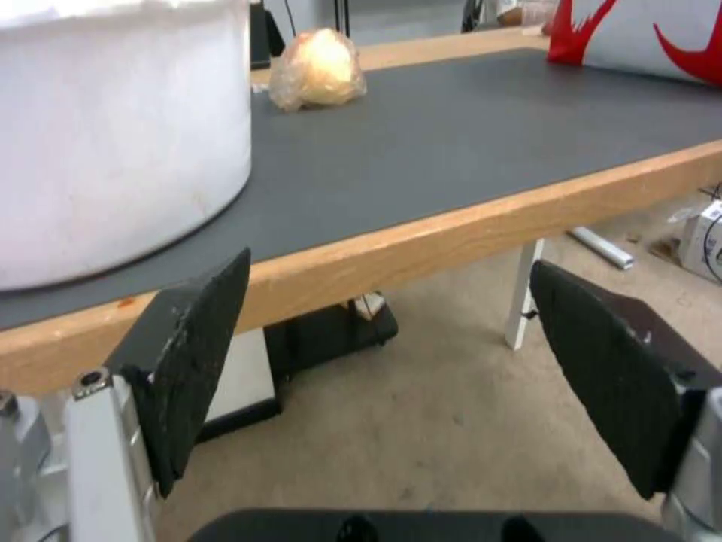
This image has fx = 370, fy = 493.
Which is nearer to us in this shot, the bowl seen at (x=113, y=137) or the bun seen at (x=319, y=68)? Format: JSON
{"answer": "bowl"}
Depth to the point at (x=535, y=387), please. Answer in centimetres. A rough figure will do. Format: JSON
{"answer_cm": 113}
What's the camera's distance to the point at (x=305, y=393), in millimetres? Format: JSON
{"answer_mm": 1171}
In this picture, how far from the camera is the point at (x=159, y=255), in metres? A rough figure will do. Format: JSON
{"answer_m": 0.20}
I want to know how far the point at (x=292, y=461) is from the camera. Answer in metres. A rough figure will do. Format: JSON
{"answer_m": 1.01}
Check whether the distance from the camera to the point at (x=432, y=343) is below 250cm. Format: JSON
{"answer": true}
